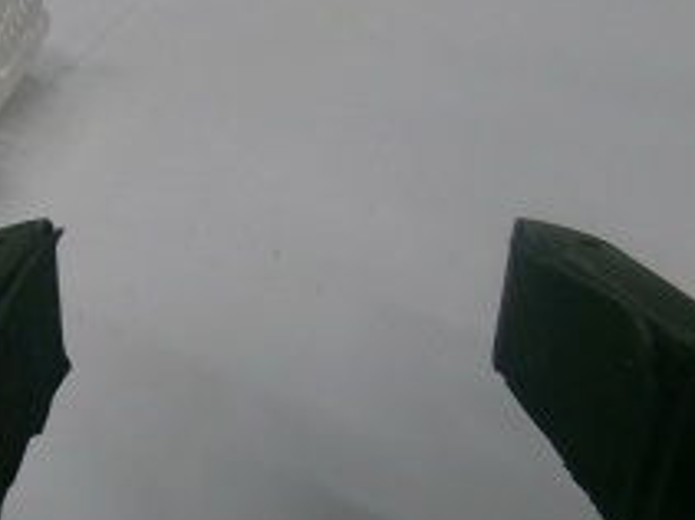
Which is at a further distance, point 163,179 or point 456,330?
point 163,179

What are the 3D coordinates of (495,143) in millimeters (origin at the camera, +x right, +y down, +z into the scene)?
(38, -31, 198)

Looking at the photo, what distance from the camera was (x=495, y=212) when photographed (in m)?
0.181

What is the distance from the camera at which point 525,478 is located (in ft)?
0.445

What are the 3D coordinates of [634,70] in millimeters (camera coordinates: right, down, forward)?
(80, -54, 220)

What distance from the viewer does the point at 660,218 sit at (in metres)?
0.181

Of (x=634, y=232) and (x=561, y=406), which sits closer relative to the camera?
(x=561, y=406)

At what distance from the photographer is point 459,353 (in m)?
0.153

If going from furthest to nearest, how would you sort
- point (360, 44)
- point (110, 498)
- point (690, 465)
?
point (360, 44)
point (110, 498)
point (690, 465)

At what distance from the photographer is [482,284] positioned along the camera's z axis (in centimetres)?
16.5

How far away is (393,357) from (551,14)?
0.472 feet

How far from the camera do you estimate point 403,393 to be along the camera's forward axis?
0.480ft

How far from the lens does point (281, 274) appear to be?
0.166 metres

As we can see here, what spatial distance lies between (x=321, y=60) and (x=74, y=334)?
11.8cm

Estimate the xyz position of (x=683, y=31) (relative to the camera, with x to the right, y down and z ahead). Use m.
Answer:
(0.099, -0.069, 0.234)

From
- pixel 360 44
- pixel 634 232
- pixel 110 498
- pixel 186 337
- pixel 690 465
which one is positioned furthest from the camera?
pixel 360 44

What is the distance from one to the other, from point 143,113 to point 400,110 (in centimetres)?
7.5

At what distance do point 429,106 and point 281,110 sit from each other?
42 mm

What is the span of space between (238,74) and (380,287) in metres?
0.094

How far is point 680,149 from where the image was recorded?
0.198m

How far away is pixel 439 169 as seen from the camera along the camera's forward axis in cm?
19.1

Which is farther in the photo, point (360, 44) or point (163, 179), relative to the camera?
point (360, 44)

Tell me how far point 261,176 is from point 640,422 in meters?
0.128
